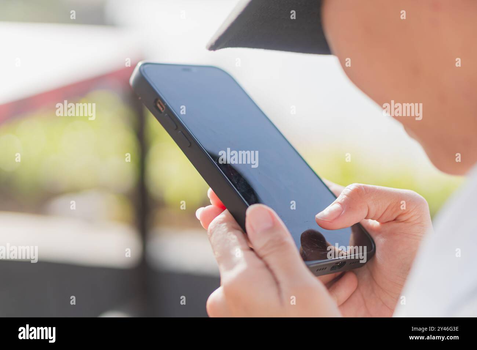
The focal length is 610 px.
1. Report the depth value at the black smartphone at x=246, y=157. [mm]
about 293mm
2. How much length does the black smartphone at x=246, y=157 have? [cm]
about 14.5cm
